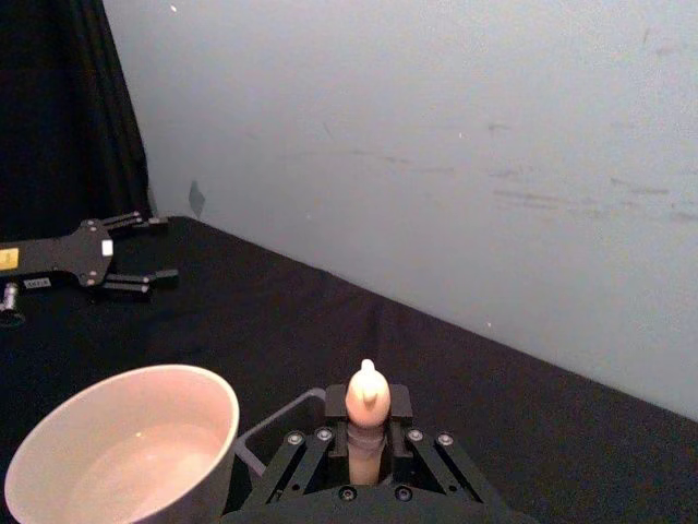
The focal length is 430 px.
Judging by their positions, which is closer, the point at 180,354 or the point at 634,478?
the point at 634,478

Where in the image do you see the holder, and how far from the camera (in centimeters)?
[261, 437], 19.8 centimeters

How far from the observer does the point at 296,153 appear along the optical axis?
0.596m

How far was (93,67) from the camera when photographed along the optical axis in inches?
33.84

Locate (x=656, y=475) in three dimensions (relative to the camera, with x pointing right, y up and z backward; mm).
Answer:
(219, -151, -301)

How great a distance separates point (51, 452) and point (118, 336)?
23.7 centimetres

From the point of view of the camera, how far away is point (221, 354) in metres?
0.458

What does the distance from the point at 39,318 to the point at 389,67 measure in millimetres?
524

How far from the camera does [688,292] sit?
328mm

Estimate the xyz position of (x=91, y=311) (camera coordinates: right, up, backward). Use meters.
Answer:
(-0.330, -0.064, -0.550)

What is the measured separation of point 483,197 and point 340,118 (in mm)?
203

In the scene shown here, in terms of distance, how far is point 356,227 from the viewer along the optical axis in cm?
56.2

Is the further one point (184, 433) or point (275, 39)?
point (275, 39)

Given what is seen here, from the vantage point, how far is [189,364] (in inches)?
17.52

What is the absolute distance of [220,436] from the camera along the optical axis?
1.014ft

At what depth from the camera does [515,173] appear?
39.2 centimetres

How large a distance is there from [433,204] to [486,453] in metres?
0.251
